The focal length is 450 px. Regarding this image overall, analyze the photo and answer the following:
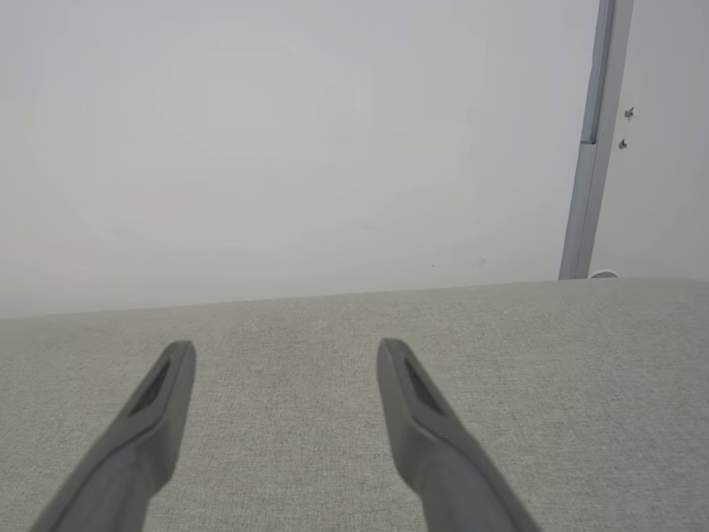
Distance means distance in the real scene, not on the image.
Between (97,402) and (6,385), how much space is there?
10.7 cm

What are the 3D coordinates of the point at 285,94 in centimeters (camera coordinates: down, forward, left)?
(-20.7, 55.8, 8.4)

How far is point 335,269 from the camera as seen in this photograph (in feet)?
2.140

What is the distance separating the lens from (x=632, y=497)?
0.778 feet

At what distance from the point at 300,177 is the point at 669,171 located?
0.498 meters

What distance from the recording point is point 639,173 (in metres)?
0.683

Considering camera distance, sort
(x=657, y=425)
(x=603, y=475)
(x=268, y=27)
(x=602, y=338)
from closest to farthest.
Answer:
(x=603, y=475)
(x=657, y=425)
(x=602, y=338)
(x=268, y=27)

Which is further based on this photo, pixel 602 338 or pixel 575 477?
pixel 602 338

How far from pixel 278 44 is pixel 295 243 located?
245 mm

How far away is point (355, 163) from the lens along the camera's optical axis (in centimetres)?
59.5

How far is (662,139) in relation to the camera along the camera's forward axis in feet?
2.188

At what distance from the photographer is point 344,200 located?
61.3 centimetres

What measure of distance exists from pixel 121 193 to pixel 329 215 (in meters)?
0.291

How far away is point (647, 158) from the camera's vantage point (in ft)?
2.216

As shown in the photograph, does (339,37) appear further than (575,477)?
Yes

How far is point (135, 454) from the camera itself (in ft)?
0.226

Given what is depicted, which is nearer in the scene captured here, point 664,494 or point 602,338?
point 664,494

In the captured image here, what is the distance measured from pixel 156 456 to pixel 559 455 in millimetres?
251

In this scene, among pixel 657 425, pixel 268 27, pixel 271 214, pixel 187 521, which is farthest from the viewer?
pixel 271 214

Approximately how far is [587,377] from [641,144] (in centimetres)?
46.8

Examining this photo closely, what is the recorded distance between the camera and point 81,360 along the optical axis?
1.209 ft

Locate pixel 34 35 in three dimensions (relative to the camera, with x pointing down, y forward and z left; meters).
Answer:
(-0.285, 0.513, 0.389)

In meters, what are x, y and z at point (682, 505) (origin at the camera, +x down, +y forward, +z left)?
(0.119, 0.234, -0.162)
